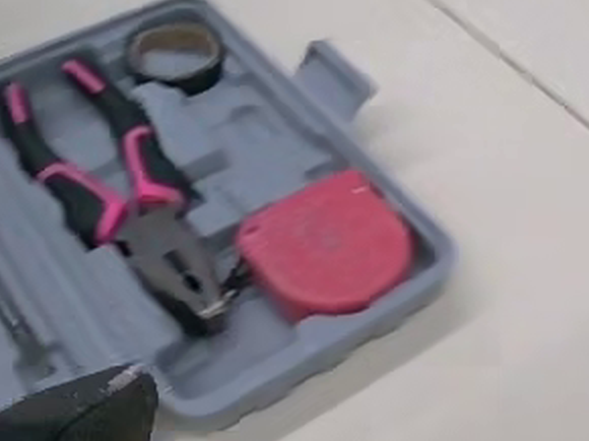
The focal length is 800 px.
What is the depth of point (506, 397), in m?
0.28
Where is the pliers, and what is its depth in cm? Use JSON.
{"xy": [147, 226], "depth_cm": 29.4}
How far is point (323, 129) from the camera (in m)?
0.33
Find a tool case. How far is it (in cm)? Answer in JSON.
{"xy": [263, 135], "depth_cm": 33.5}
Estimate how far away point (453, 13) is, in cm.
41.6
